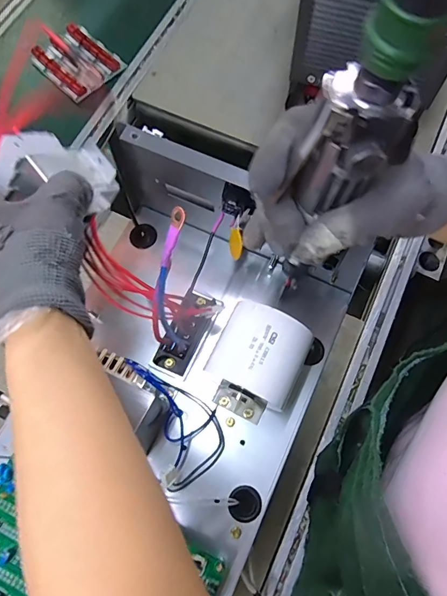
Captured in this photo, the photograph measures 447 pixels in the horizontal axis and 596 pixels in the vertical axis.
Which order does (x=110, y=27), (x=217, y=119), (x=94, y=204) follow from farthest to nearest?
1. (x=110, y=27)
2. (x=217, y=119)
3. (x=94, y=204)

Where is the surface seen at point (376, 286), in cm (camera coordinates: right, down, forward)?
(26.0, -1.8, 66.8)

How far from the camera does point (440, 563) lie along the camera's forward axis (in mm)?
183

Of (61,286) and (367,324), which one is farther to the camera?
(367,324)

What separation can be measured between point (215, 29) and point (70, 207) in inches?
33.66

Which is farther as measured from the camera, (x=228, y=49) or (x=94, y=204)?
(x=228, y=49)

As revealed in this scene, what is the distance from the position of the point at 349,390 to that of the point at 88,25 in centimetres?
101.1

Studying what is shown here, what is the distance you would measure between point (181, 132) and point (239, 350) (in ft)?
2.178

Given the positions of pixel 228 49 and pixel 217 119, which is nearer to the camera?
pixel 217 119

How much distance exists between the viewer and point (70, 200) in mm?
260

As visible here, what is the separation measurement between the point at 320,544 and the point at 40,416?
1.168ft

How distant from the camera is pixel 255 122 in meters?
0.780

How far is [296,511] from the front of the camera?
0.587 meters

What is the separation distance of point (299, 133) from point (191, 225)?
0.853 feet

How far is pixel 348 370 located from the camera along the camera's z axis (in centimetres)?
64.7

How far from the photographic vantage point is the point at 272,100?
2.535 feet

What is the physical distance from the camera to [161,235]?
46.4cm

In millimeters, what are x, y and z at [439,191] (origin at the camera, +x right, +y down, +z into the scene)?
(133, -65, 242)

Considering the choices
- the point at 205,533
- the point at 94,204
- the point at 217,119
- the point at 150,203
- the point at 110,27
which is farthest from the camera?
the point at 110,27

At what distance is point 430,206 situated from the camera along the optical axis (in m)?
0.236

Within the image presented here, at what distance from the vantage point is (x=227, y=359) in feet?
1.072

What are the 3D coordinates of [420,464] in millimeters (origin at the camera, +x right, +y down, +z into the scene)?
(117, 99, 230)

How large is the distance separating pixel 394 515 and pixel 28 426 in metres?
0.202
